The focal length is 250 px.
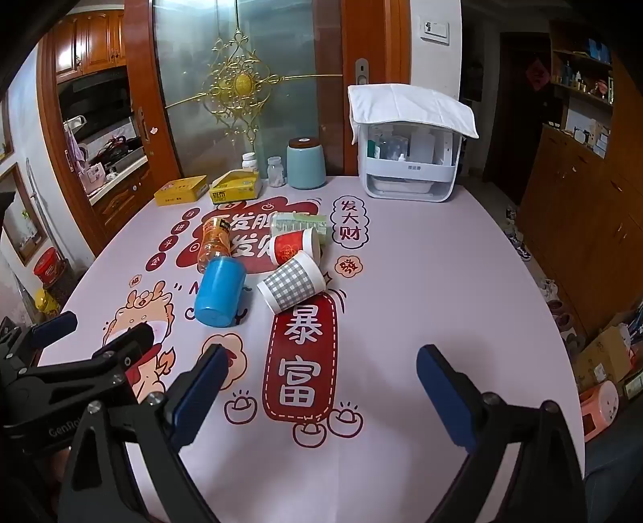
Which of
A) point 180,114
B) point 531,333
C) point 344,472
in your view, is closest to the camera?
point 344,472

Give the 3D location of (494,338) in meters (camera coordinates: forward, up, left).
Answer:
(0.312, -0.098, -0.272)

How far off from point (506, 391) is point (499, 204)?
2616 mm

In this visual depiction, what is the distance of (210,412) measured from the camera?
0.26 meters

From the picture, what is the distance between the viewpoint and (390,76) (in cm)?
48.4

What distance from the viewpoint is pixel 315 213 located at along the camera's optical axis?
56.8 centimetres

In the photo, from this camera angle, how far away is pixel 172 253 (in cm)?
49.2

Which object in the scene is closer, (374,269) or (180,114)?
(374,269)

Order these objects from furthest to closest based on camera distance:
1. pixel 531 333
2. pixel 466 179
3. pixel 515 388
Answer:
1. pixel 466 179
2. pixel 531 333
3. pixel 515 388

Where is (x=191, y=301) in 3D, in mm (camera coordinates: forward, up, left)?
(391, -43, 232)

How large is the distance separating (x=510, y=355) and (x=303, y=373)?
32.0 centimetres

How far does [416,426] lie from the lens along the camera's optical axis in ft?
0.79

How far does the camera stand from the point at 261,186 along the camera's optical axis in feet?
2.23

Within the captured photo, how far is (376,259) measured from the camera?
17.56 inches

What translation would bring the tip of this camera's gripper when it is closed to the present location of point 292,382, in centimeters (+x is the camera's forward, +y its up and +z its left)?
(16.3, -9.8, 4.0)

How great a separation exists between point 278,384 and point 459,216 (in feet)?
1.87

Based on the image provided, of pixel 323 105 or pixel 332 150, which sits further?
pixel 332 150

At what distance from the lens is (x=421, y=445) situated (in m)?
0.22

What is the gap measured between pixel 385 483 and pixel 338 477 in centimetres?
5.4

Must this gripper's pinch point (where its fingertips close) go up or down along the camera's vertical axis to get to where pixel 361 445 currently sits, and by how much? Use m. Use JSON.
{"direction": "down", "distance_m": 0.157}

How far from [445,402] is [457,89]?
2.620ft

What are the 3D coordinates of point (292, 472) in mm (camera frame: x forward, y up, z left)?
(210, -219, 33)

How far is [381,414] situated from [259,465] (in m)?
0.16

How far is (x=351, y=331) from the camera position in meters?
0.34

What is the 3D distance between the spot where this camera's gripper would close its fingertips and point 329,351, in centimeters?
20.4

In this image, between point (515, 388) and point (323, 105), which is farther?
point (323, 105)

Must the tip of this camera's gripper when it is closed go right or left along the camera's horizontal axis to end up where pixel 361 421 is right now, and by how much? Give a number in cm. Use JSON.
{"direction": "right", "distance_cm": 4.5}
